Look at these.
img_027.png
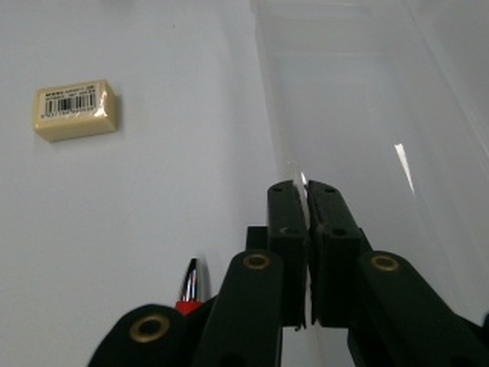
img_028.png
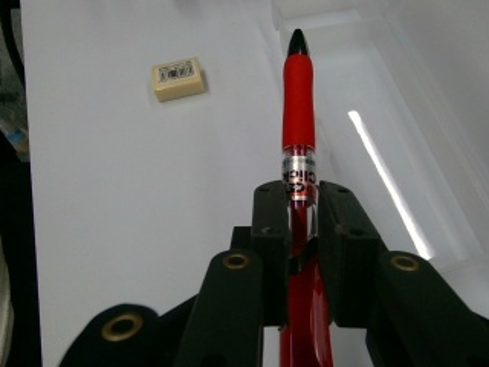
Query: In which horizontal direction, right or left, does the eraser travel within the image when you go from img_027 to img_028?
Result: right
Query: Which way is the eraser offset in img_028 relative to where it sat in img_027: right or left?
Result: right
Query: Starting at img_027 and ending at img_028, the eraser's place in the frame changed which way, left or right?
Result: right
